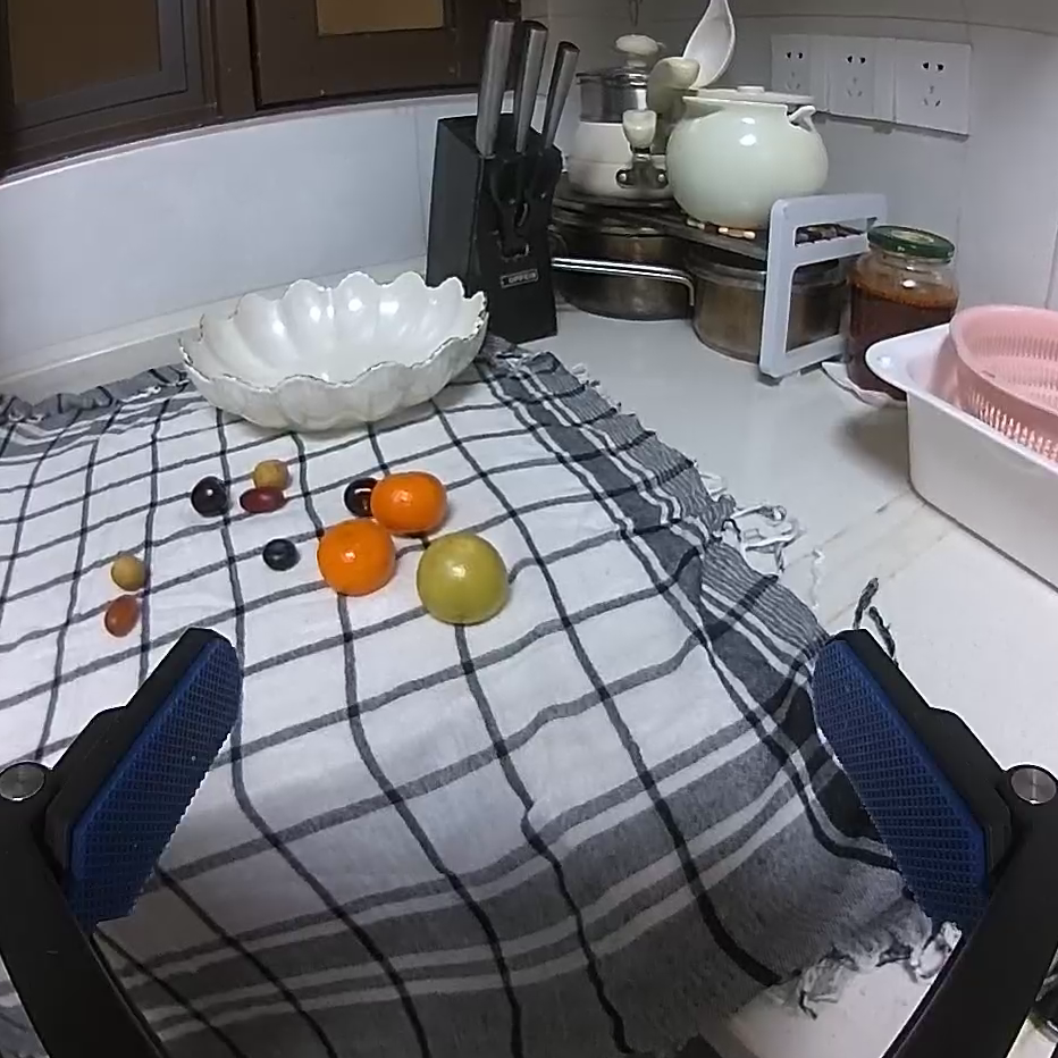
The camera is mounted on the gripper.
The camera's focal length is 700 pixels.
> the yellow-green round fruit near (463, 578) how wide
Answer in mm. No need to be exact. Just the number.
50
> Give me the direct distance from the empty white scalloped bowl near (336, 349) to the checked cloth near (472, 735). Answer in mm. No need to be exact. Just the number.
490
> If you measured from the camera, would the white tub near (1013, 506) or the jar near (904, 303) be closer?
white tub
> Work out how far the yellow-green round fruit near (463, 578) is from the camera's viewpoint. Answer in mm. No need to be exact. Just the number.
351
